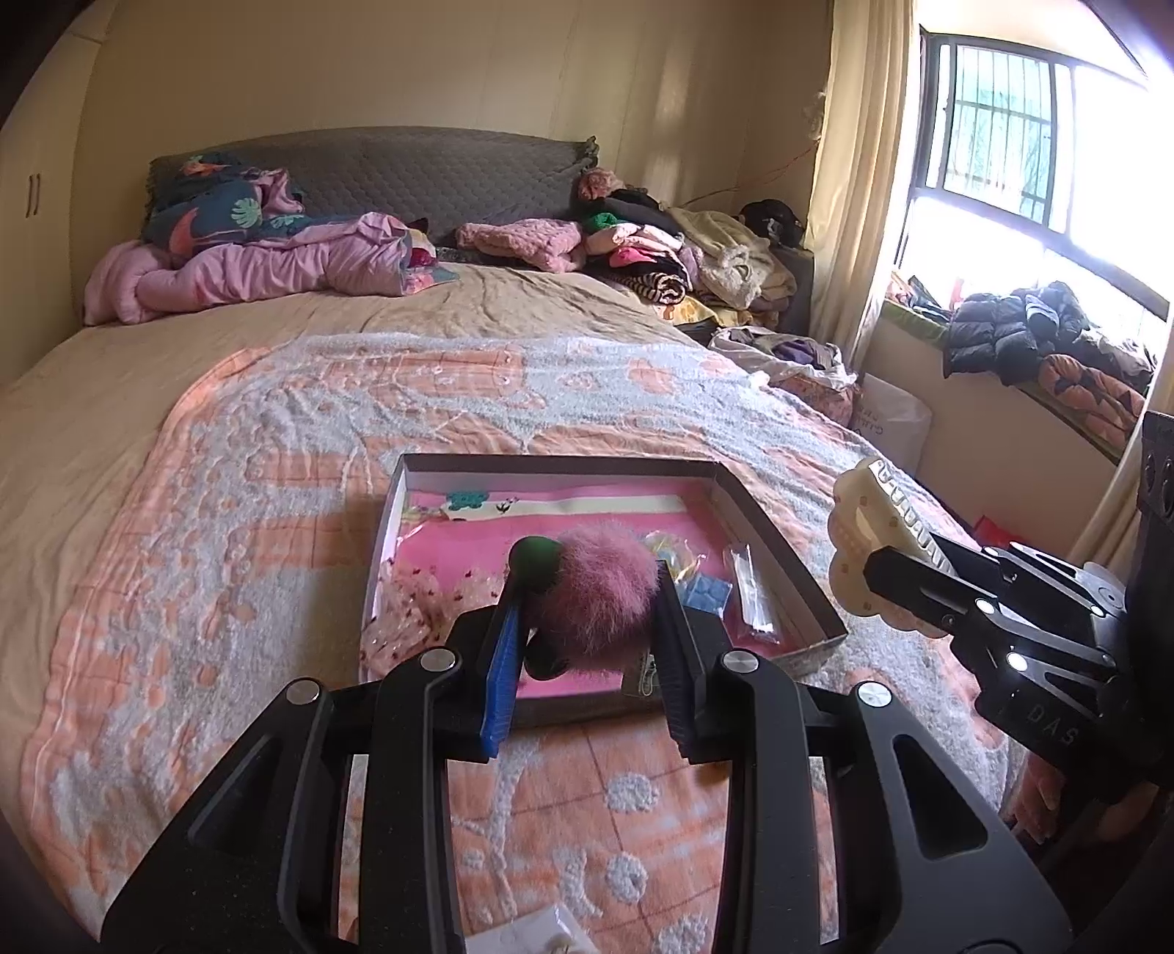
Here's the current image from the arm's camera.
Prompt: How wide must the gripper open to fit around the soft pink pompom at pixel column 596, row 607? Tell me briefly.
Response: Close to 0.024 m.

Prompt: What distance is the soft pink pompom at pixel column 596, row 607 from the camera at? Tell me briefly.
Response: Somewhere near 0.094 m.

